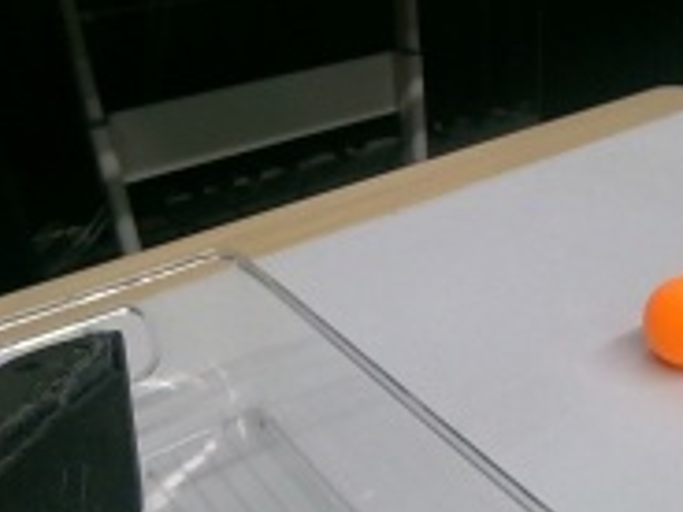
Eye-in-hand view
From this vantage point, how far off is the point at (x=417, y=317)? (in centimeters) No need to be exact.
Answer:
It's 42 cm away.
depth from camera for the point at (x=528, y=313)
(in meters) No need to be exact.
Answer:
The camera is 0.41 m from the point at (x=528, y=313).
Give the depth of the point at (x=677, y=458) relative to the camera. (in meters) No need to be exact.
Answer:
Somewhere near 0.30 m.
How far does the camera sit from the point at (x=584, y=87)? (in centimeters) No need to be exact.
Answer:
Its depth is about 143 cm.
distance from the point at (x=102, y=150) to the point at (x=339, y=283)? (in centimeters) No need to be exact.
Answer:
~132 cm
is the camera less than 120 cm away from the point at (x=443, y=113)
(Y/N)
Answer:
N.
